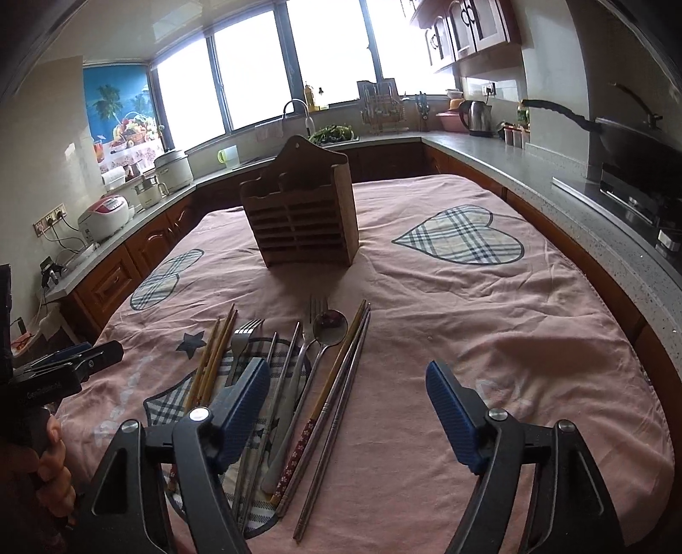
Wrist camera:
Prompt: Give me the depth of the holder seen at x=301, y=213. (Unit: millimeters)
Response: 333mm

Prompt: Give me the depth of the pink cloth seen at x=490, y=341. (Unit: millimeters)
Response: 203mm

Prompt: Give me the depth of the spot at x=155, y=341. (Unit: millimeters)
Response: 293mm

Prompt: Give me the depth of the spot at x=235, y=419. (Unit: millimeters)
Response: 72mm

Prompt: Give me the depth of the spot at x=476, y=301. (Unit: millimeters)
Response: 255mm

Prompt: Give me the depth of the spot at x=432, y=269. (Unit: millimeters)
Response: 320mm

